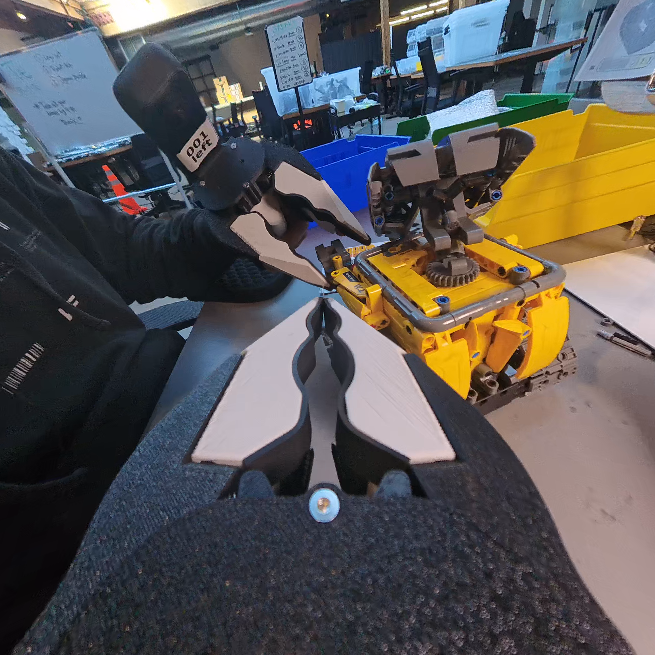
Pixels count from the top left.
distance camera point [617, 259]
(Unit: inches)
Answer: I'd say 11.9 inches.
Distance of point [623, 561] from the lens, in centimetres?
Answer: About 14.0 centimetres.
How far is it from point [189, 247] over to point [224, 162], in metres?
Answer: About 0.152 metres.
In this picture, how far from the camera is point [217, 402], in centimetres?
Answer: 7.7 centimetres or so.
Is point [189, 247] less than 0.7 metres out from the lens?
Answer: yep
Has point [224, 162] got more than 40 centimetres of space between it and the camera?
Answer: nope
